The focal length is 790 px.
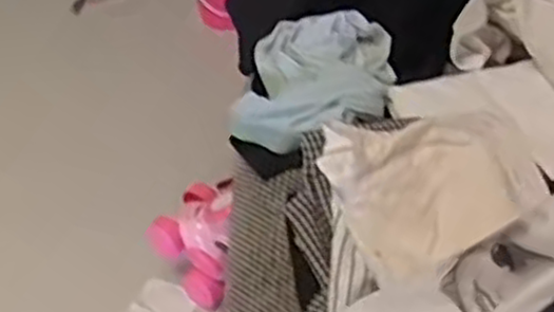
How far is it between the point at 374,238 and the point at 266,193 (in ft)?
0.804

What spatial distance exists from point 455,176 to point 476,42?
31.5 cm

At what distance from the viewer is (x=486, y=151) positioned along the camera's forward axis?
1.968ft

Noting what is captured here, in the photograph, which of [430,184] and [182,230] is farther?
[182,230]

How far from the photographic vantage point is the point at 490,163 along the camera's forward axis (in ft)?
1.949

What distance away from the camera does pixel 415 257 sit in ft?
1.794

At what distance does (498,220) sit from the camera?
557 mm

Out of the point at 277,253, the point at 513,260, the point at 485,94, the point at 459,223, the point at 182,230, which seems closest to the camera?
the point at 513,260

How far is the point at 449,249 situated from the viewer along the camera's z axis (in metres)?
0.547

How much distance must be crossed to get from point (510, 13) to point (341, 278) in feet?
1.423

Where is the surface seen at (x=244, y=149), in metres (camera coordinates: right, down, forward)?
(-0.035, -0.007, 0.835)

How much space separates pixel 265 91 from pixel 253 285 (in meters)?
0.222

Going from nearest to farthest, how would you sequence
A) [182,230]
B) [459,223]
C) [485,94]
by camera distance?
[459,223] → [485,94] → [182,230]

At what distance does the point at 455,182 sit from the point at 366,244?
3.31 inches

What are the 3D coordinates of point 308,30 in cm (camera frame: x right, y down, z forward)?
(3.5, -13.8, 86.4)

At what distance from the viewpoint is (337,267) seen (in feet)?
1.864

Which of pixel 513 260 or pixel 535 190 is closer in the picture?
pixel 513 260

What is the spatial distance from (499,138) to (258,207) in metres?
0.271

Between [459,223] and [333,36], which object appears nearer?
[459,223]

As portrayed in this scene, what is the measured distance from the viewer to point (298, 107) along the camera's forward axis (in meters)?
0.791

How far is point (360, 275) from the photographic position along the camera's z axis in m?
0.555

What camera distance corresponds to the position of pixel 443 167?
0.594m

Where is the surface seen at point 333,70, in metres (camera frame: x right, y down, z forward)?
(0.060, -0.090, 0.830)
